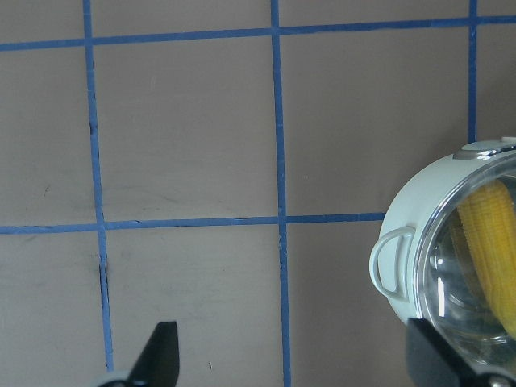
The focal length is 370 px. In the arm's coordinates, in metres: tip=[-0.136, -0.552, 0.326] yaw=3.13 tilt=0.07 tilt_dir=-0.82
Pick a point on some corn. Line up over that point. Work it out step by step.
Corn: at (486, 213)
Spot straight below the gripper: (282, 224)
Error right in the image ≈ 0.208 m
Error up in the image ≈ 0.023 m
Image right, in the arm's axes = (cos(yaw), sin(yaw)) = (cos(3.13), sin(3.13)) = (-1.000, 0.012)
Image up, in the arm's axes = (-sin(yaw), cos(yaw)) = (-0.012, -1.000)
Move = error right × image right + error up × image up = 0.208 × (-1.000, 0.012) + 0.023 × (-0.012, -1.000) = (-0.208, -0.021) m
Target = tip + move = (-0.136, -0.552) + (-0.208, -0.021) = (-0.344, -0.573) m
Distance to move = √((-0.208)² + (-0.021)²) = 0.209 m
Already lined up (within 0.02 m)? 0.209 ≥ 0.02, so no
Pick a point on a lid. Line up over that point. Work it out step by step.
Lid: at (464, 278)
Spot straight below the gripper: (282, 224)
Error right in the image ≈ 0.215 m
Error up in the image ≈ -0.061 m
Image right, in the arm's axes = (cos(yaw), sin(yaw)) = (cos(3.13), sin(3.13)) = (-1.000, 0.012)
Image up, in the arm's axes = (-sin(yaw), cos(yaw)) = (-0.012, -1.000)
Move = error right × image right + error up × image up = 0.215 × (-1.000, 0.012) + (-0.061) × (-0.012, -1.000) = (-0.214, 0.064) m
Target = tip + move = (-0.136, -0.552) + (-0.214, 0.064) = (-0.350, -0.488) m
Distance to move = √((-0.214)² + 0.064²) = 0.223 m
Already lined up (within 0.02 m)? 0.223 ≥ 0.02, so no
